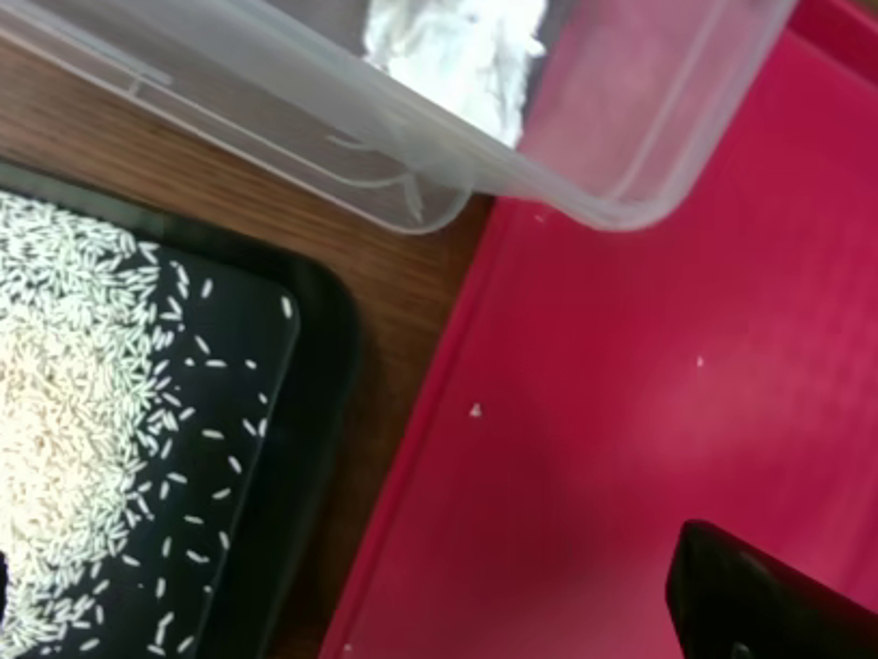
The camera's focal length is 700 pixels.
How far is the black tray @ [308, 354] laterally from where the fingertips are, in millimeters? Count right as positive.

-9

From the tips of the fingers, how far forward along the approach axis is the black tray @ [308, 354], in millimeters?

140

